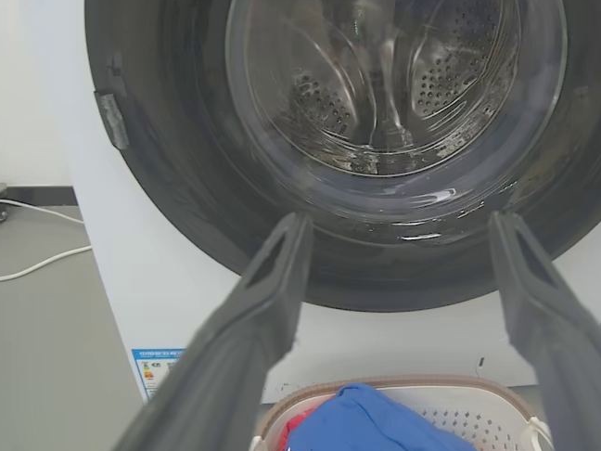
Not the pixel distance, the real one: how far is point column 105, row 139 from point column 378, row 50? Answer in inches. No need to be exact.
Answer: 10
For this image, determine the depth of point column 449, row 34. Answer in inches. No need to be exact.
Answer: 16
Which is closer to where the photo was taken from, point column 500, row 379 or point column 415, row 228?
Answer: point column 415, row 228
How far is point column 17, row 440 located from point column 415, row 228? Answer in inches. No need to be exact.
Answer: 24
Distance of point column 105, row 139 from the lens? Answer in inches. No need to be exact.
Answer: 18
Point column 441, row 443 or point column 17, row 440, which one's closer?
Answer: point column 441, row 443
